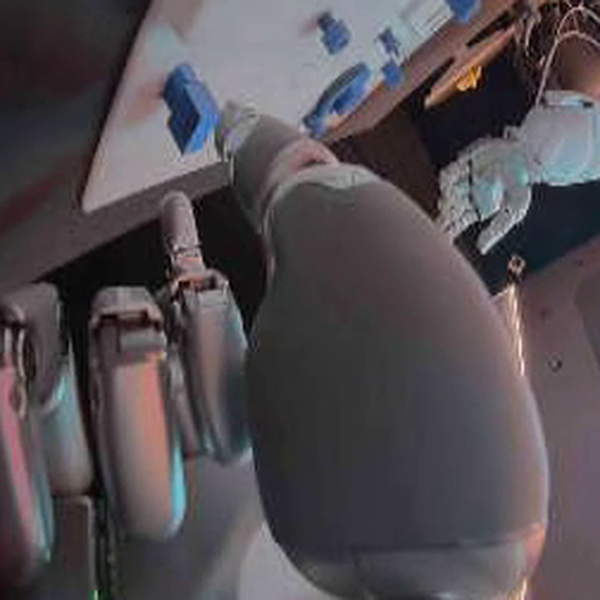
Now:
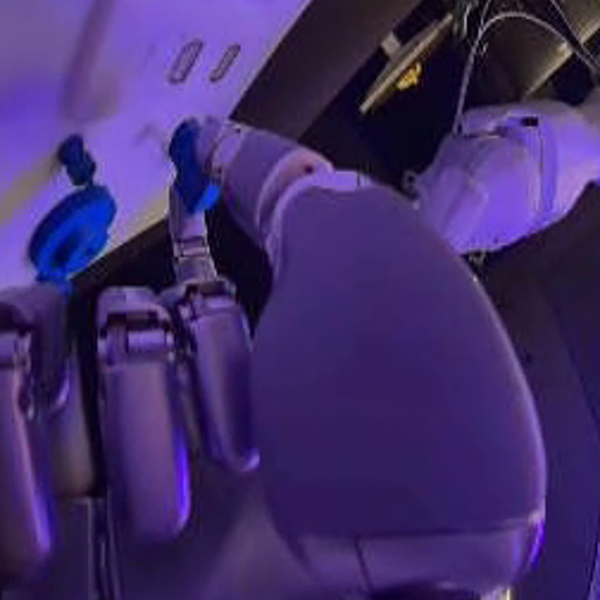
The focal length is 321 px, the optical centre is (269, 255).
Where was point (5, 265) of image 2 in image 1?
[312, 94]
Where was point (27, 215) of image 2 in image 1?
[344, 65]
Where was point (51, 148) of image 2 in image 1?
[380, 32]
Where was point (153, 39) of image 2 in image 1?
[436, 2]
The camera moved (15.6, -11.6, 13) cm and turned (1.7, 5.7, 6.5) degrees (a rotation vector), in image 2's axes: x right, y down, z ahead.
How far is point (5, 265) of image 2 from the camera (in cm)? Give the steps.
Match in image 1: (312, 94)
Lens distortion: too large to triangulate
Depth ≈ 15.4 cm
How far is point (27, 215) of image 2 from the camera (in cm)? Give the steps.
Match in image 1: (344, 65)
Lens distortion: too large to triangulate
Depth ≈ 14.4 cm
